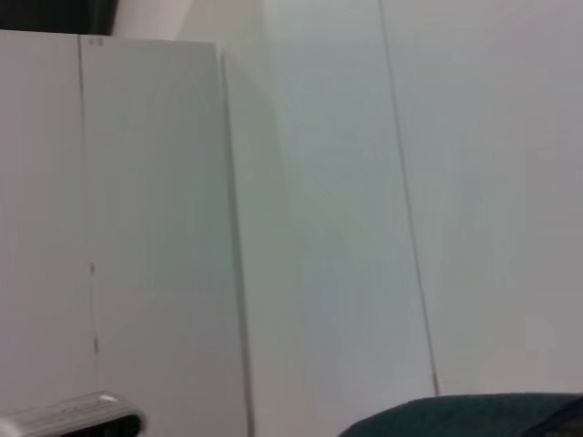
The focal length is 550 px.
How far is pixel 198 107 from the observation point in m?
1.38

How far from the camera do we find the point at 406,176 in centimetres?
68.6

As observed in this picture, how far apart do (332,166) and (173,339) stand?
0.64 metres

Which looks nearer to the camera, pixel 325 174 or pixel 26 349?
pixel 325 174

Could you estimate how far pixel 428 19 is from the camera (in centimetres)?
62.5

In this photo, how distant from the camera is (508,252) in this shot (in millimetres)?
541

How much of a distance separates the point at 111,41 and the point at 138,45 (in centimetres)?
6.1

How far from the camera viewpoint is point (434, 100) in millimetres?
628

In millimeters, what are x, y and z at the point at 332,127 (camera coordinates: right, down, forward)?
(52, -144, 850)

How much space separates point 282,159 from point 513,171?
561mm

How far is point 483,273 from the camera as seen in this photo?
1.889 feet

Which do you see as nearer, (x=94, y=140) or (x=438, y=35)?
(x=438, y=35)

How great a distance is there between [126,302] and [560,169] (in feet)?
3.30

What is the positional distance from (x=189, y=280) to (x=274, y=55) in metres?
0.56

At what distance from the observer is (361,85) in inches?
30.14

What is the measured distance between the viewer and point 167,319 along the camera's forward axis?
1269mm

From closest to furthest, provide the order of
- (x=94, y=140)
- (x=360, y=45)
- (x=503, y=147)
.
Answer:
(x=503, y=147) < (x=360, y=45) < (x=94, y=140)

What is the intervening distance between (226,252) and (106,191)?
0.31 m

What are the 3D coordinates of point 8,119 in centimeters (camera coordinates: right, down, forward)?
(-63.9, -22.4, 122.9)

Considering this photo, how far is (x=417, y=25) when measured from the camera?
2.115 ft

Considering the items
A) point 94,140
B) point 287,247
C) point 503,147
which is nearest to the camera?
point 503,147

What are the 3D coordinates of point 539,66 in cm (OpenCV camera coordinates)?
(21.4, -13.7, 49.3)
